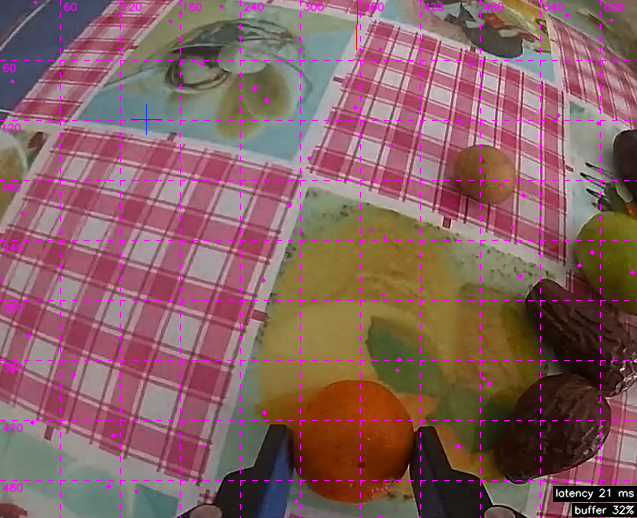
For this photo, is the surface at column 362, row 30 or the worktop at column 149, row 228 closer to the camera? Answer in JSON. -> {"value": "worktop at column 149, row 228"}
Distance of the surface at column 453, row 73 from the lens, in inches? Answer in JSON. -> {"value_in": 8.1}
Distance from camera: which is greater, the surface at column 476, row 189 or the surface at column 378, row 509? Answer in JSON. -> {"value": "surface at column 476, row 189"}
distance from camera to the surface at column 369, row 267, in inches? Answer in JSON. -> {"value_in": 6.1}
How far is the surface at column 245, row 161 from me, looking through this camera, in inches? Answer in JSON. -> {"value_in": 6.6}
